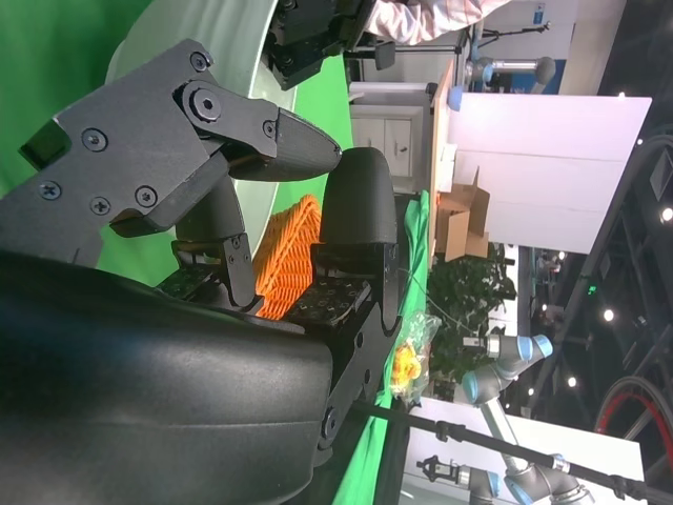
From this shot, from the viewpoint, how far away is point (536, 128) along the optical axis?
222.2cm

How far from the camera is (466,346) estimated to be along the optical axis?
127.6cm

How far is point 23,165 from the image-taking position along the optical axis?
232mm

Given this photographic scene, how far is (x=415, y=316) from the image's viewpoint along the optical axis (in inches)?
46.03

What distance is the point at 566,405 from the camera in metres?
5.28

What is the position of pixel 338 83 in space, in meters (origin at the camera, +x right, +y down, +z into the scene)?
(-0.006, -0.296, 0.718)

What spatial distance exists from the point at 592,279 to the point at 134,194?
599.3 cm

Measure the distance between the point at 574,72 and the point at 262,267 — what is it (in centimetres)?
519.1

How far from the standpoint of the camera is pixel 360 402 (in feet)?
3.03

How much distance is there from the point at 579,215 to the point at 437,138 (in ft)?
3.90

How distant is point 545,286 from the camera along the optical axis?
17.639ft

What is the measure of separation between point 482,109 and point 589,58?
10.119 feet

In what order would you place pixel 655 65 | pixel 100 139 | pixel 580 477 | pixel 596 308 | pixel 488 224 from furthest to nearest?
pixel 596 308 > pixel 655 65 > pixel 488 224 > pixel 580 477 > pixel 100 139

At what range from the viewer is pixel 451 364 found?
3.96m

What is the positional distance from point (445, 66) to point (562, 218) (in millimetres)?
1188

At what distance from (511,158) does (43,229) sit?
2.58 metres

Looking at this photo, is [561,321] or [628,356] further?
[561,321]

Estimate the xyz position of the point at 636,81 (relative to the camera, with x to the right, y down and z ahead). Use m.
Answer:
(3.152, -1.817, 4.318)

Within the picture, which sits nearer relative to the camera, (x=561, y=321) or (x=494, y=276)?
(x=494, y=276)

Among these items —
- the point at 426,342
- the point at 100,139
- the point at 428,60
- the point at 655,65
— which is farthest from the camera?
the point at 655,65

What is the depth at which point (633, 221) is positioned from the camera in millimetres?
4411

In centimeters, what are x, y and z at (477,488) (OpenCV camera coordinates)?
(43.6, 75.7, 129.3)

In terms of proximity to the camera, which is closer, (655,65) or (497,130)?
(497,130)
